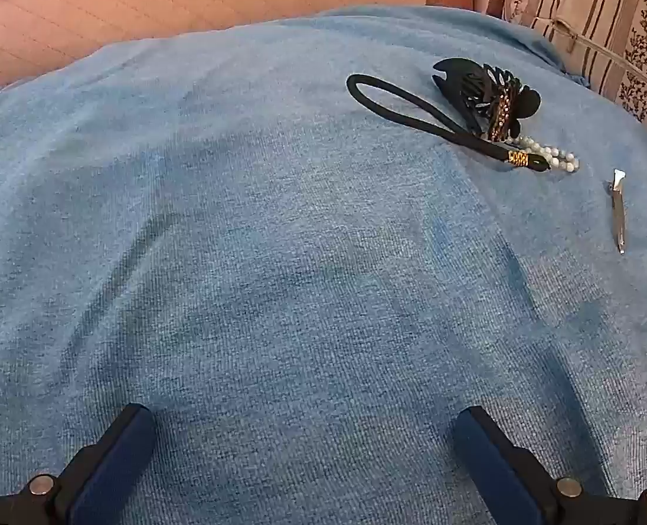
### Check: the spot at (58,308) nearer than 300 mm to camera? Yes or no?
Yes

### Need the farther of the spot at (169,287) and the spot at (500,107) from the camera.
That's the spot at (500,107).

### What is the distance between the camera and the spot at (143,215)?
Its depth is about 155 mm.

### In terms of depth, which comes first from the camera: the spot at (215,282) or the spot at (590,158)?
the spot at (215,282)

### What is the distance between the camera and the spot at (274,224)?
I'd say 155 mm.

